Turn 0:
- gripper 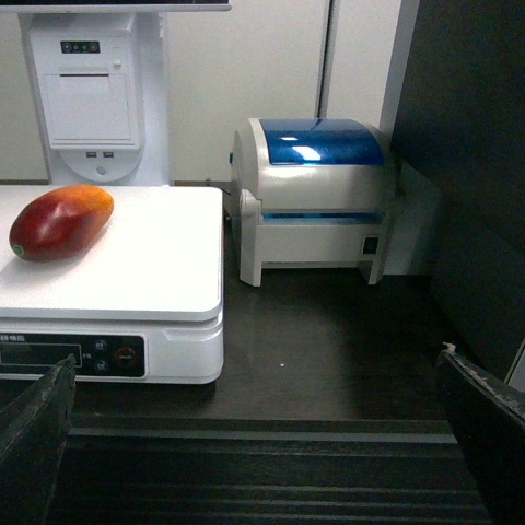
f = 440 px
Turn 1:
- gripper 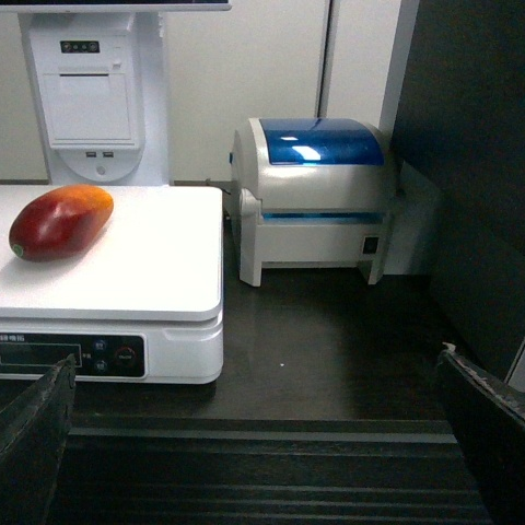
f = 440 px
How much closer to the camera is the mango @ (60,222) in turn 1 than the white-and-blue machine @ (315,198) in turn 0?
0.10 metres
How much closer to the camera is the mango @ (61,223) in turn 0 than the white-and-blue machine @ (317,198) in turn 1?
0.10 metres
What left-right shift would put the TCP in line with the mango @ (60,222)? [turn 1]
0.14 metres left
